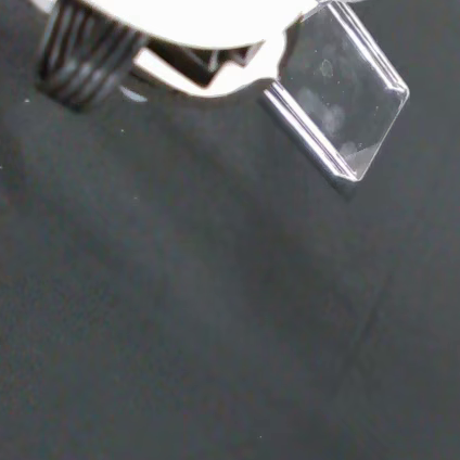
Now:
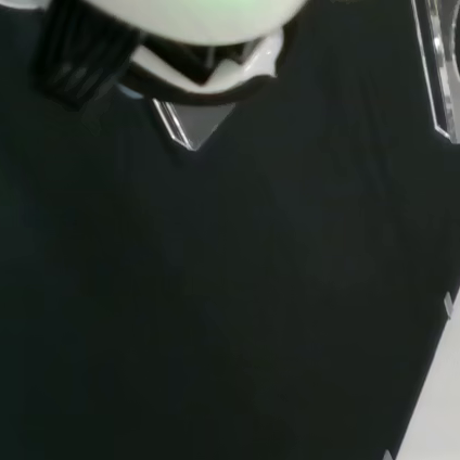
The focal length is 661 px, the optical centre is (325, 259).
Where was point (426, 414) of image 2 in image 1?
out of view
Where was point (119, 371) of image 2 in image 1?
[335, 426]
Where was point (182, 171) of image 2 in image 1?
[353, 205]
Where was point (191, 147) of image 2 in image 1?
[353, 177]
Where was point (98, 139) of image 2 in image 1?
[259, 189]
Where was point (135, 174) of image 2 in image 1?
[304, 217]
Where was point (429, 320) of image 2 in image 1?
out of view
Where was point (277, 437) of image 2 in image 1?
out of view
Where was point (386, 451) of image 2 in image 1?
out of view
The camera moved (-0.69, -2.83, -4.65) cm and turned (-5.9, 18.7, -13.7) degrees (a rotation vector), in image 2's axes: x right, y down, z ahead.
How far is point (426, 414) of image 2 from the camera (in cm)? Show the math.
In image 1: out of view, so can't triangulate
Depth by eye ≈ 87.0 cm
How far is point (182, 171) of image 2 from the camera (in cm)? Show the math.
In image 1: (353, 205)
Lens distortion: small
With the camera's turn undone = (353, 205) rotated by (5.9, -18.7, 13.7) degrees = (154, 114)
Disparity in y = 114 - 171 = -57 px
Pixels from centre = 114 - 259 = -145 px
Depth = (focal length × move down - pixels from centre × move ahead) / disparity = (661 × (-2.83) - (-145) × (-4.65)) / (-57) = (-1870.63 - 674.25) / (-57) = -2544.88 / (-57) = 44.6 cm
